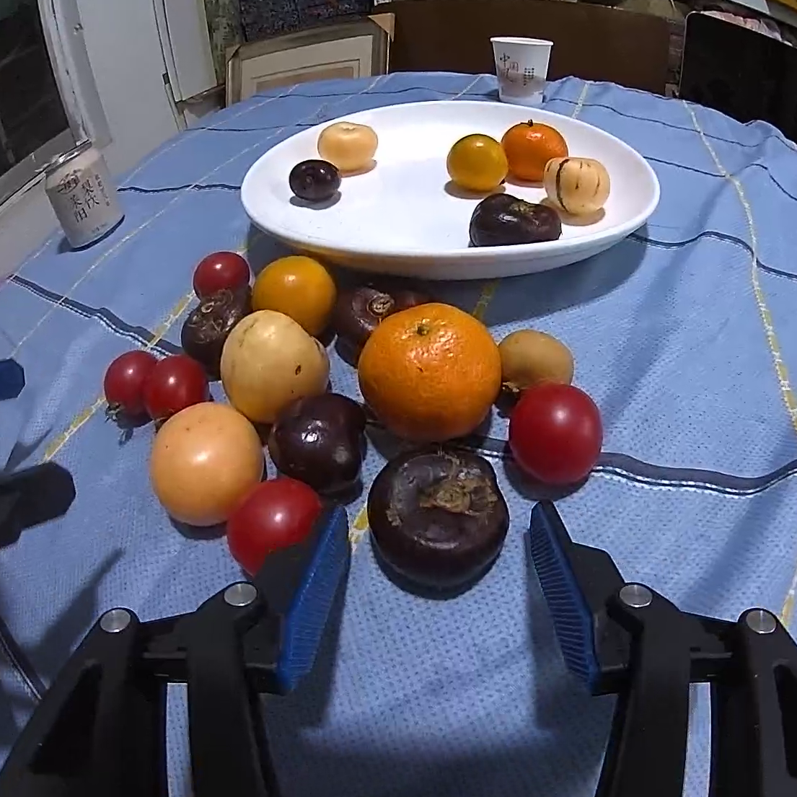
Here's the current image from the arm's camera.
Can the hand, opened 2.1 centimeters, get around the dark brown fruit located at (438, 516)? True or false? false
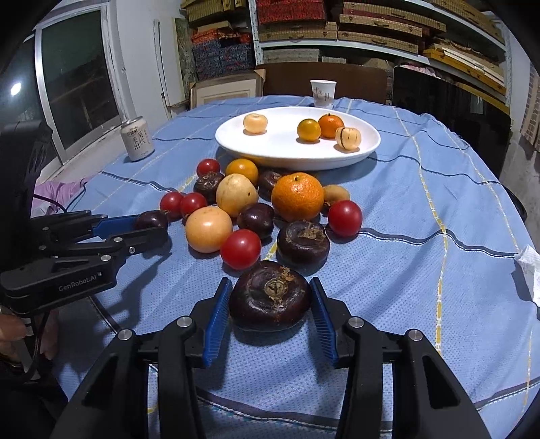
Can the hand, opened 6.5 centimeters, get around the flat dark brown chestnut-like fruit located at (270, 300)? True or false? true
